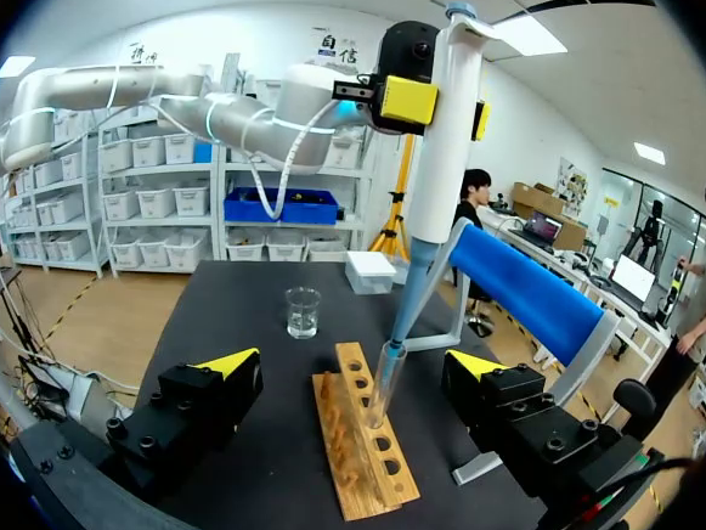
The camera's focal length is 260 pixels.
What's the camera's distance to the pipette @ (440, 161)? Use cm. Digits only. 11.2
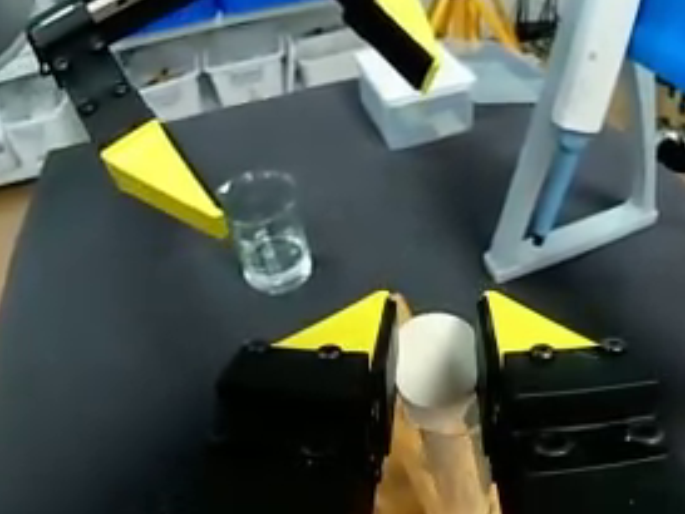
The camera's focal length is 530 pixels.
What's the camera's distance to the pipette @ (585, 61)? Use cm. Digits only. 24.0
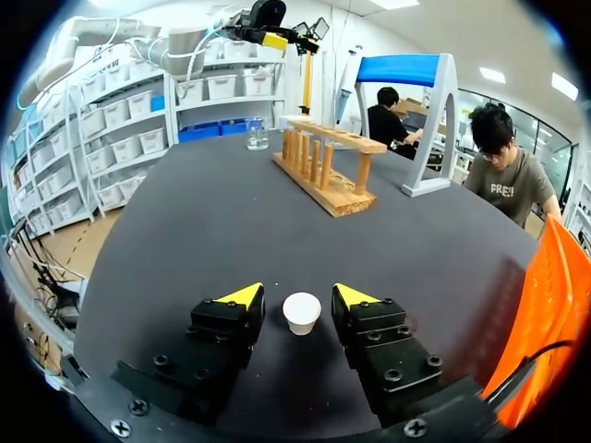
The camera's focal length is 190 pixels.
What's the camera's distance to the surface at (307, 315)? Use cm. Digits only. 9.7
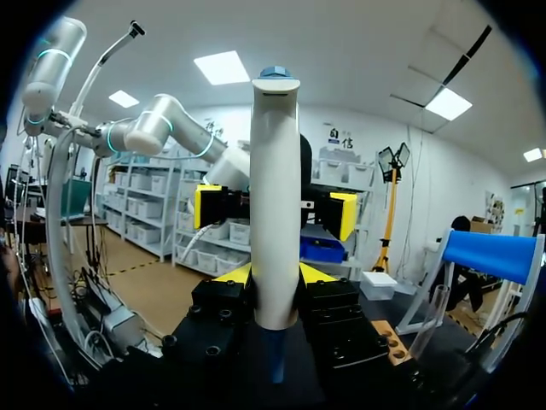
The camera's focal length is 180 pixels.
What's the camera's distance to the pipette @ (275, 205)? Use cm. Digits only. 8.1
